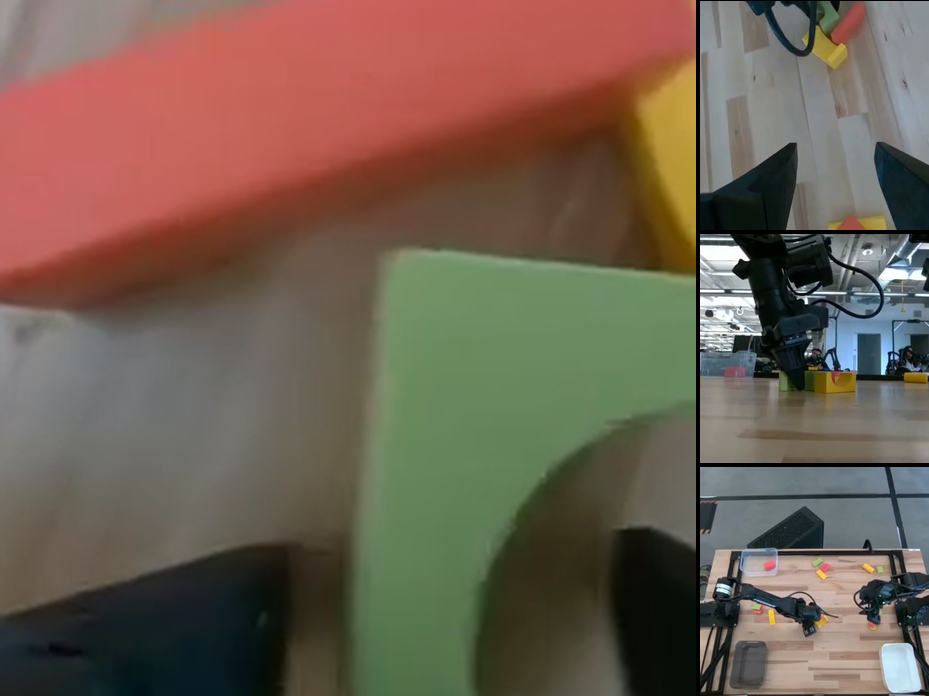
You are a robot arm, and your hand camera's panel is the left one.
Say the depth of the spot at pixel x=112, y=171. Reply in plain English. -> From where the picture was taken, the spot at pixel x=112, y=171 is about 79 millimetres away.
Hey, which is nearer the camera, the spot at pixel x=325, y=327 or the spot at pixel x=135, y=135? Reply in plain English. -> Between the spot at pixel x=325, y=327 and the spot at pixel x=135, y=135, the one closer to the camera is the spot at pixel x=135, y=135.
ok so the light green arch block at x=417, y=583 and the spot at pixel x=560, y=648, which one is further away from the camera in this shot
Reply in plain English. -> Of the light green arch block at x=417, y=583 and the spot at pixel x=560, y=648, the camera is farther from the spot at pixel x=560, y=648.
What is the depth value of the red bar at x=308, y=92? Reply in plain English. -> The red bar at x=308, y=92 has a depth from the camera of 80 millimetres.
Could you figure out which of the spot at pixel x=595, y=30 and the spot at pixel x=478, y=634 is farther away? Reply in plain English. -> Looking at the spot at pixel x=595, y=30 and the spot at pixel x=478, y=634, the one further back is the spot at pixel x=478, y=634.
